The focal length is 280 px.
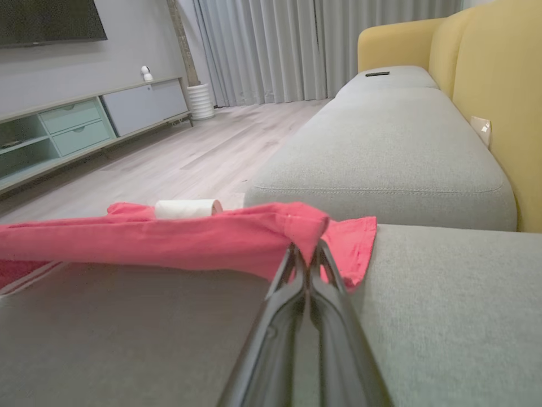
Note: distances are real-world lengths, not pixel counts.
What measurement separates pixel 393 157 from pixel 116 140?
2373 millimetres

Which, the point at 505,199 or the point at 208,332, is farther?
the point at 505,199

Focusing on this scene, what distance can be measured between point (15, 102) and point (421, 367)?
2.746 meters

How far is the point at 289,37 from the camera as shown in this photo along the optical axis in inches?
135.38

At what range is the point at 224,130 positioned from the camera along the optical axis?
2.789m

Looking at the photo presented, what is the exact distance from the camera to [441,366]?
167 mm

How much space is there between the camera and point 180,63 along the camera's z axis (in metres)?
3.467

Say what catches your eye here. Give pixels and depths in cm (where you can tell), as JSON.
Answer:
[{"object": "red cloth", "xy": [169, 237]}, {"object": "low cabinet", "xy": [28, 135], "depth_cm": 190.9}]

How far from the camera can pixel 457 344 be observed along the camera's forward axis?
17.8cm

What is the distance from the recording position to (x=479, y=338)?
17.7 centimetres

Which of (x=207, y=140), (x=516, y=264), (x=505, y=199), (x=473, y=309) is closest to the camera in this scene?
(x=473, y=309)

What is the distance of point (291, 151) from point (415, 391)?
0.623 m

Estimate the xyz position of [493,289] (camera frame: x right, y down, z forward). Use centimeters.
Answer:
(19.4, 7.5, 21.5)

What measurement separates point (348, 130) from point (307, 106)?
2731 millimetres

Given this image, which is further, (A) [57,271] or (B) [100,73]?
(B) [100,73]

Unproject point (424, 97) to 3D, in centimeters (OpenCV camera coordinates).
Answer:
(59.2, -41.3, 103.9)

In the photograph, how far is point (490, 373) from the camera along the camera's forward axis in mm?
155

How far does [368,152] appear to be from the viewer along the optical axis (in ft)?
1.983
